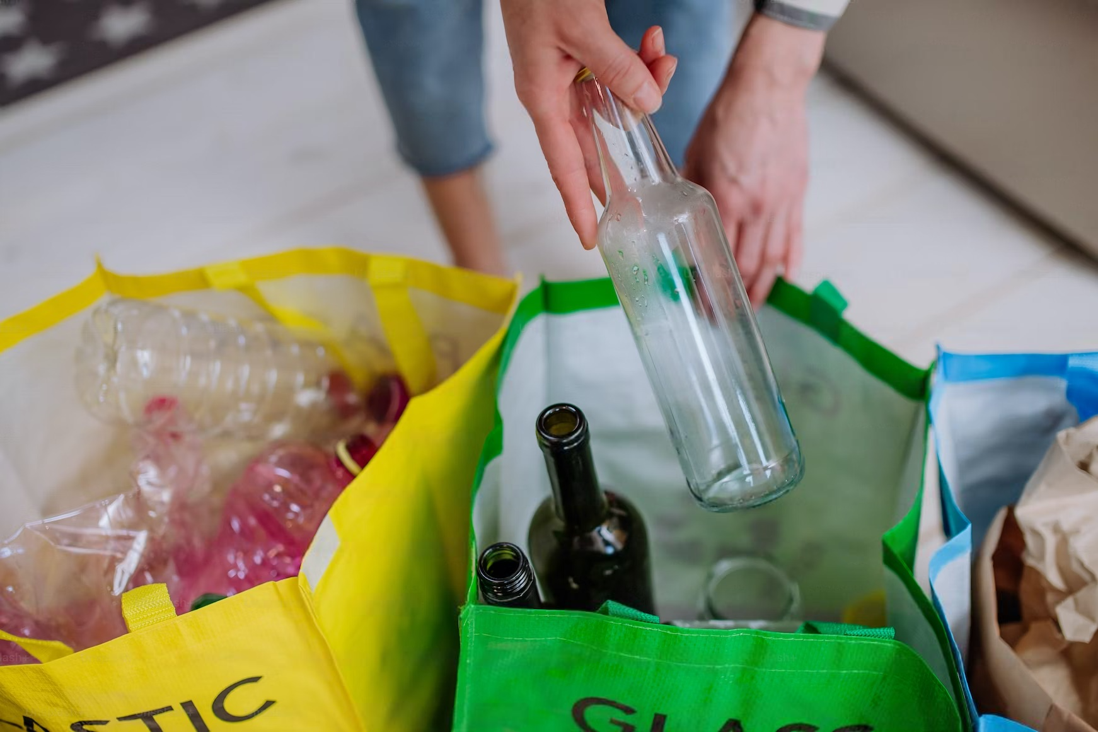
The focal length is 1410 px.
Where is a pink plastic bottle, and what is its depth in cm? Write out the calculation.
Pixel: (287, 502)
Edge pixels: (188, 603), (403, 384)
Span in the image = √((403 − 188)² + (603 − 384)²) = 307 px
True span ≈ 20.8 cm
Distance = focal length × true span / span in the image = 1410 × 20.8 / 307 = 95.5 cm
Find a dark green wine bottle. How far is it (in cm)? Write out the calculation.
Pixel: (584, 526)
Edge pixels: (551, 406), (606, 598)
Span in the image = √((606 − 551)² + (598 − 406)²) = 200 px
True span ≈ 11.8 cm
Distance = focal length × true span / span in the image = 1410 × 11.8 / 200 = 83.2 cm
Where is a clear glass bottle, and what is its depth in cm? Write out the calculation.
Pixel: (689, 313)
Edge pixels: (590, 72), (757, 505)
Span in the image = √((757 − 590)² + (505 − 72)²) = 464 px
True span ≈ 27.2 cm
Distance = focal length × true span / span in the image = 1410 × 27.2 / 464 = 82.7 cm
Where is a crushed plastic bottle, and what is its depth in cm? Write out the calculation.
Pixel: (212, 372)
Edge pixels: (78, 348), (359, 401)
Span in the image = √((359 − 78)² + (401 − 348)²) = 286 px
True span ≈ 20.9 cm
Distance = focal length × true span / span in the image = 1410 × 20.9 / 286 = 103.0 cm
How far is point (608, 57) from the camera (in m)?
0.73
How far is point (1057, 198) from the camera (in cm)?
114.4
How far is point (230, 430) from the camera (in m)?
1.04
